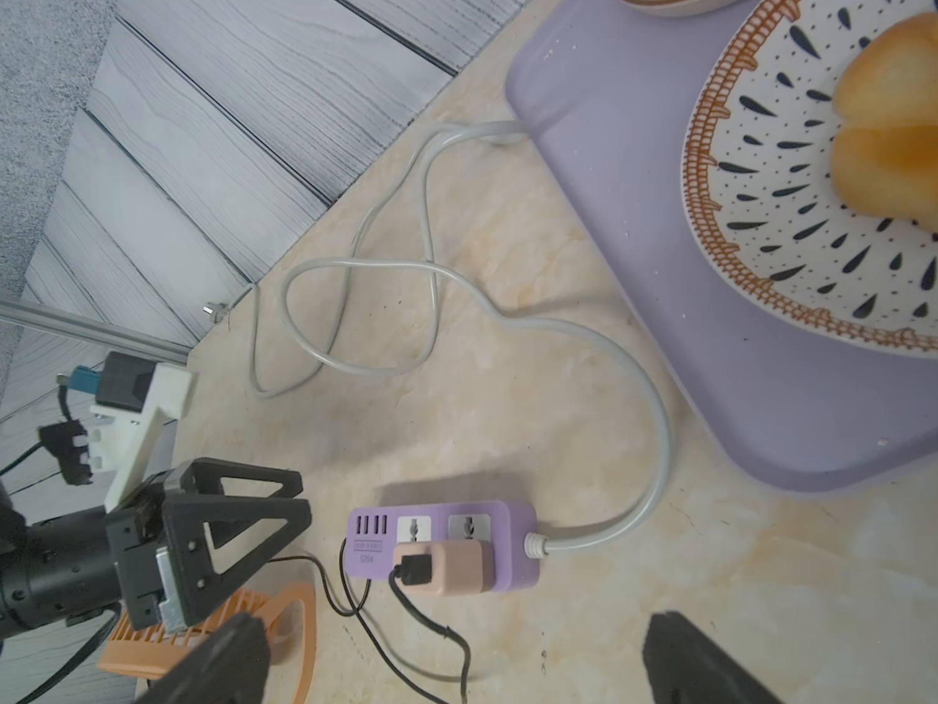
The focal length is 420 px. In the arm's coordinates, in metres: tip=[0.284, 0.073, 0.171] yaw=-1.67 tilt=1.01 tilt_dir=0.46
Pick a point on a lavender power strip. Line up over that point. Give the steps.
Lavender power strip: pixel (496, 522)
Going straight down, the gripper lands at: (665, 562)
Offset right in the image: about -0.081 m
Offset up in the image: about 0.018 m
Image right, in the arm's axes = (cos(yaw), sin(yaw)) = (cos(-1.67), sin(-1.67)) = (-0.099, -0.995)
Image up, in the arm's axes = (-sin(yaw), cos(yaw)) = (0.995, -0.099)
Move = offset right * image right + offset up * image up = -0.081 * (-0.099, -0.995) + 0.018 * (0.995, -0.099) = (0.026, 0.079) m
New position = tip + move = (0.284, 0.073) + (0.026, 0.079) = (0.310, 0.152) m
Distance to move = sqrt(0.026^2 + 0.079^2) = 0.083 m
Lined up before the move (within 0.02 m)? 0.083 >= 0.02, so no
